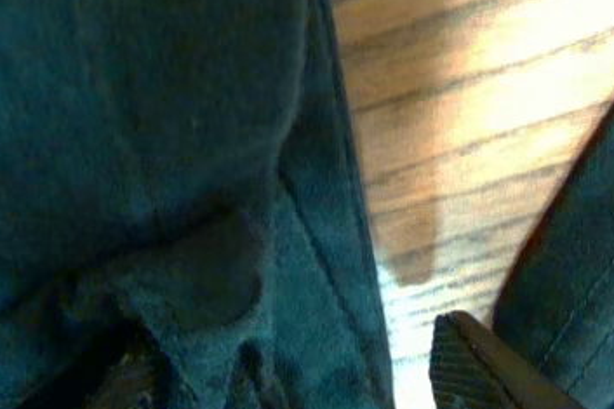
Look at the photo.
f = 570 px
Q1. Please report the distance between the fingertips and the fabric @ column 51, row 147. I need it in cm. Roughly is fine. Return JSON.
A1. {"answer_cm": 5}

